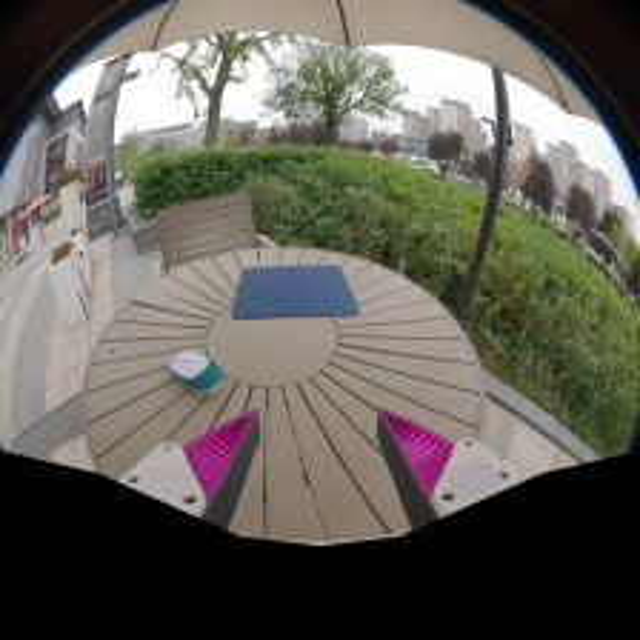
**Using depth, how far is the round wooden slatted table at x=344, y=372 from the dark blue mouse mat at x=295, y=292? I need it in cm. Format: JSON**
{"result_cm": 23.1}

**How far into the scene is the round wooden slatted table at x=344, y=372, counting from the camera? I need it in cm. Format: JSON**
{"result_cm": 37.6}

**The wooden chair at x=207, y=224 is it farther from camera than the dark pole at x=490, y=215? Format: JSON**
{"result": true}

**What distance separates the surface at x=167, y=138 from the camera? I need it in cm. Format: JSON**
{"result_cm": 309.0}

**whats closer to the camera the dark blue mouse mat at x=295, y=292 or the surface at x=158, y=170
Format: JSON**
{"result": "dark blue mouse mat at x=295, y=292"}

